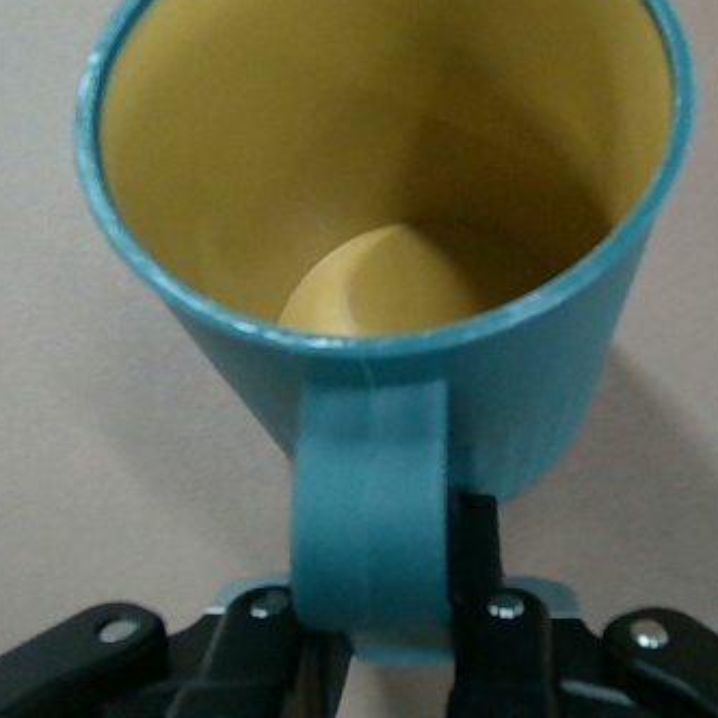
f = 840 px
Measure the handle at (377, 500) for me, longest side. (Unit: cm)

3.0cm.

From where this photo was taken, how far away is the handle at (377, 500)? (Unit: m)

0.096m.

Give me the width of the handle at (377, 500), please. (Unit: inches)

0.7in.

